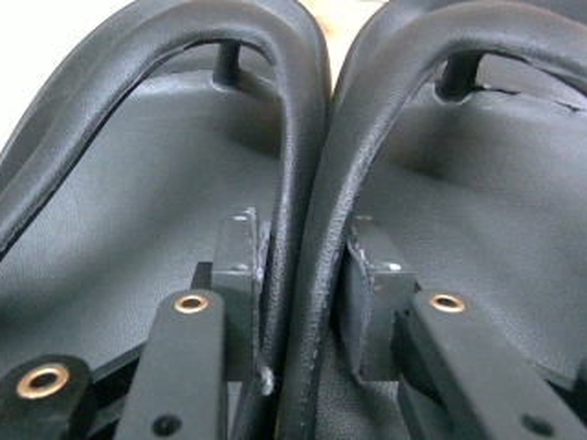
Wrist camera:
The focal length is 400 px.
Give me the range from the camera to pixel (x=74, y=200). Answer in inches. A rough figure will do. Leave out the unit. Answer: 6
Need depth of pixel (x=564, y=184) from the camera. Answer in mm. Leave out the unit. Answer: 149
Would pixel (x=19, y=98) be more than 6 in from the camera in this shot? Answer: Yep.
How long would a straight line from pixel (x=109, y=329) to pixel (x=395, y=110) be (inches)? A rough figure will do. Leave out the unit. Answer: 5
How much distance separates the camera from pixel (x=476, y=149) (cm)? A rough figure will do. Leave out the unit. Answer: 16
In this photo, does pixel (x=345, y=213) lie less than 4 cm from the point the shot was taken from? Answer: Nope.
